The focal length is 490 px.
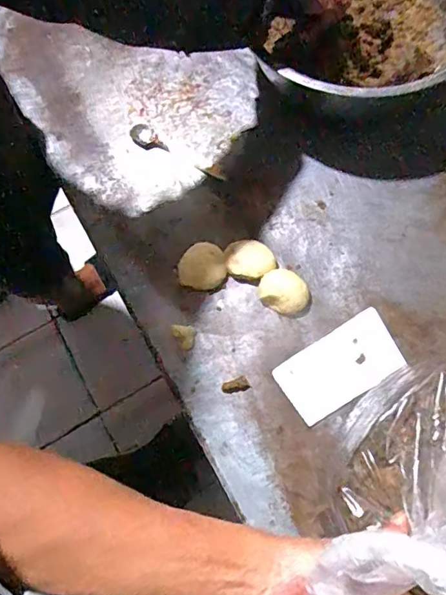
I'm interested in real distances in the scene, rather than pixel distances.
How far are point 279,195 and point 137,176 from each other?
0.667 ft

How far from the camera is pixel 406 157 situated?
0.65 m

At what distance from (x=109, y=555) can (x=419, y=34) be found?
0.79 meters

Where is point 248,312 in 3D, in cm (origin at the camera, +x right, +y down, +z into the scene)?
(3.3, 1.8, 62.9)

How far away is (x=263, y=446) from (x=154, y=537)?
9.84 inches

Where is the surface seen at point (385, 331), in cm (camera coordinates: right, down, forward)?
(20.7, 4.3, 61.2)

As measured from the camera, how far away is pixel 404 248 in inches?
25.05

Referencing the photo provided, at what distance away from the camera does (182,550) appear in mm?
376

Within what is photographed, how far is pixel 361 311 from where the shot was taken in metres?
0.63

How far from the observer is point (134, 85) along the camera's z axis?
72.4cm

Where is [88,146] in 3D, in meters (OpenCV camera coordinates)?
(-0.200, -0.225, 0.725)

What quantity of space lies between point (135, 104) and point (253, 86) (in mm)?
177

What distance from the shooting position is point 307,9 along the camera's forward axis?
0.57 meters

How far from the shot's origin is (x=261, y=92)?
68.0cm

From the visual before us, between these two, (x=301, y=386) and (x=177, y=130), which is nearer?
(x=301, y=386)

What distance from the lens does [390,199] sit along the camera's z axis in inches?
25.43

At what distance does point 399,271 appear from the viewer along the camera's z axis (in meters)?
0.63

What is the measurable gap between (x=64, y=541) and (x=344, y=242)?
0.47m

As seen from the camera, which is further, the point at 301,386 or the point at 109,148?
the point at 109,148

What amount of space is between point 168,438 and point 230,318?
162mm
